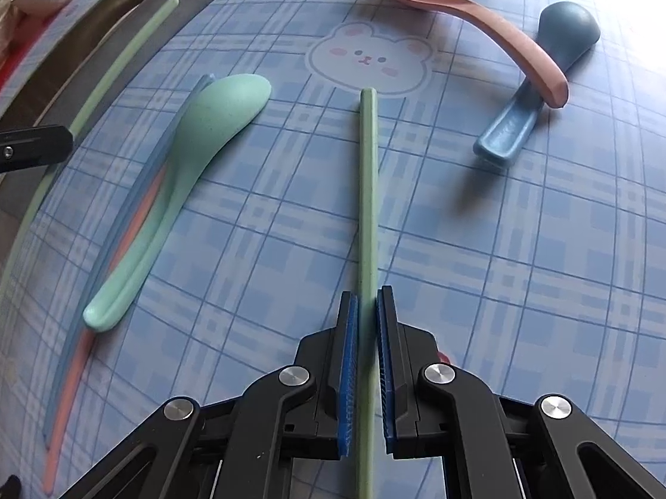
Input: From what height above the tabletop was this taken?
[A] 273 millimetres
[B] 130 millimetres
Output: B
